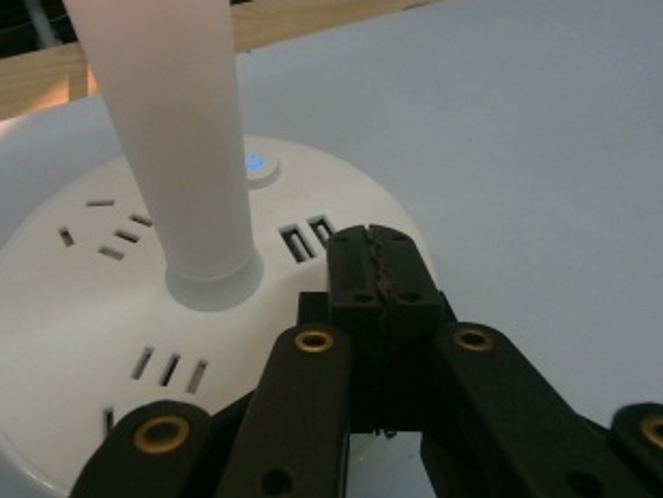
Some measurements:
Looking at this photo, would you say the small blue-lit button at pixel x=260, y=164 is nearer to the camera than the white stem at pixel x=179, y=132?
No
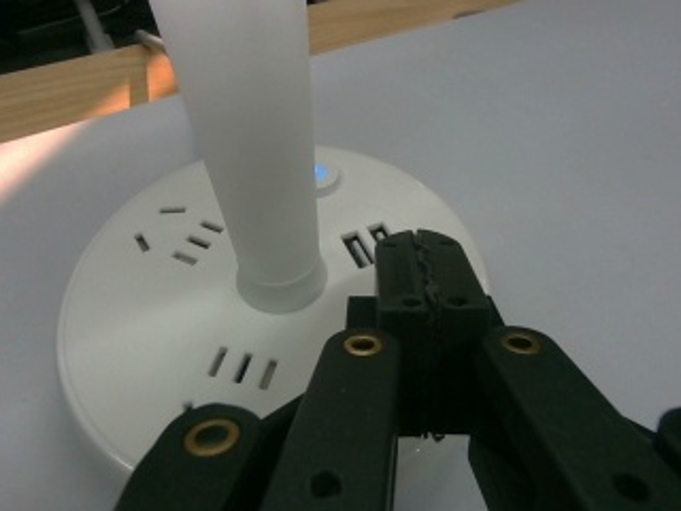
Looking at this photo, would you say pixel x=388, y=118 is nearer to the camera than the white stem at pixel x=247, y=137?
No
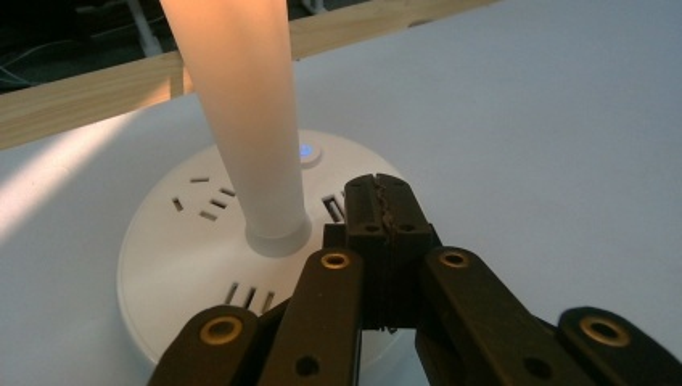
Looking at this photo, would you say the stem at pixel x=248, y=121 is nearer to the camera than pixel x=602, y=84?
Yes
